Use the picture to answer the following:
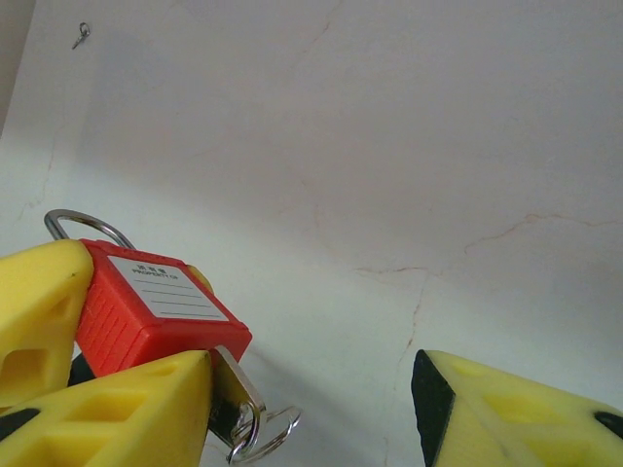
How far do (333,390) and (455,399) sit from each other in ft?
0.460

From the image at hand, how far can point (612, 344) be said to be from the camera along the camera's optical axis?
5.42 inches

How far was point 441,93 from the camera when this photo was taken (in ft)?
0.612

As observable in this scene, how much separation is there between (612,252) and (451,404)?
4.49 inches

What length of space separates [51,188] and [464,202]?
454 millimetres

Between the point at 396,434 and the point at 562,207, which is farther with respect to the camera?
the point at 396,434

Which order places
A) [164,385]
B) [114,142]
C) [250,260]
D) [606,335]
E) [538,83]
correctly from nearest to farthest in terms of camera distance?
[164,385], [606,335], [538,83], [250,260], [114,142]

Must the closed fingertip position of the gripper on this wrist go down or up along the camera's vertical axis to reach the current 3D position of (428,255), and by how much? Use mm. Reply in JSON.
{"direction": "up", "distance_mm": 23}

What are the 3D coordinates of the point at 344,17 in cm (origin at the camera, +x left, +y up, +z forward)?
(-2.1, 12.9, 22.7)

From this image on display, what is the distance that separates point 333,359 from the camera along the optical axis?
0.201m

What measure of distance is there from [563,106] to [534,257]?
6.3cm

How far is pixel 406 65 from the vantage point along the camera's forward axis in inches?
7.84

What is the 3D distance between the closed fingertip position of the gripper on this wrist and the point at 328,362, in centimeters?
11.5

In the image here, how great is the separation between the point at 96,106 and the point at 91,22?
4.48 inches

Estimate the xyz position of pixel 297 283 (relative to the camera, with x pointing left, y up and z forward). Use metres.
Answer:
(0.007, -0.029, 0.221)

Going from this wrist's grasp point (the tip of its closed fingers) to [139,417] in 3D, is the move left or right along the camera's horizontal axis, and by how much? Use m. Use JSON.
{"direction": "left", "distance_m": 0.029}

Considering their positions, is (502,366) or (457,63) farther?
(457,63)

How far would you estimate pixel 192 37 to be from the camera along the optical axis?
1.029 ft

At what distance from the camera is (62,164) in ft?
1.396

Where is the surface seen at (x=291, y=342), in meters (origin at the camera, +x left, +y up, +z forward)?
(0.010, -0.062, 0.218)

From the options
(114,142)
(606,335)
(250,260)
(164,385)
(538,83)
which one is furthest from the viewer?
(114,142)

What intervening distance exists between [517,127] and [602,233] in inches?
2.15

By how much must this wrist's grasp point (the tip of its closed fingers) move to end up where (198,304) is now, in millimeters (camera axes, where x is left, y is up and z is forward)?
(34, 13, 18)

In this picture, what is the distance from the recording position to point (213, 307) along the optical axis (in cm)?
11.6

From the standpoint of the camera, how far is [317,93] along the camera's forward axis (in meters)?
0.231

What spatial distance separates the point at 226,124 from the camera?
0.275 meters
